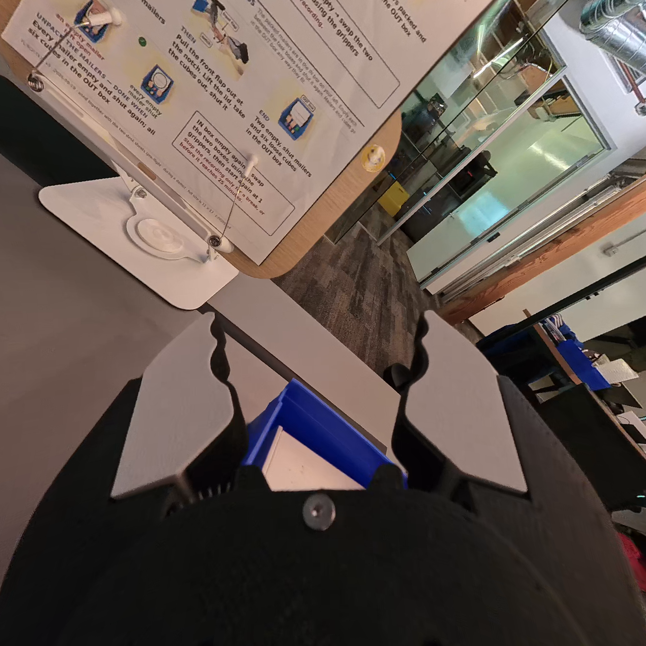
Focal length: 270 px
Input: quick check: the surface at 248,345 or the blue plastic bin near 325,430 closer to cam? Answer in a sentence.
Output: Pretty sure it's the blue plastic bin near 325,430.
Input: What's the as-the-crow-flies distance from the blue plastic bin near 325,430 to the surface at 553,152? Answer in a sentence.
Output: I get 485 centimetres.
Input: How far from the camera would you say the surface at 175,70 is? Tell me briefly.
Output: Somewhere near 25 centimetres.
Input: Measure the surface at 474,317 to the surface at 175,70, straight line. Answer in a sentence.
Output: I'd say 542 centimetres.
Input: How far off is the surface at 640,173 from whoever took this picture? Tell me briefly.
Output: Roughly 288 centimetres from the viewpoint.
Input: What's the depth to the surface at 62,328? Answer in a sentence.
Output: It's roughly 27 centimetres from the lens.
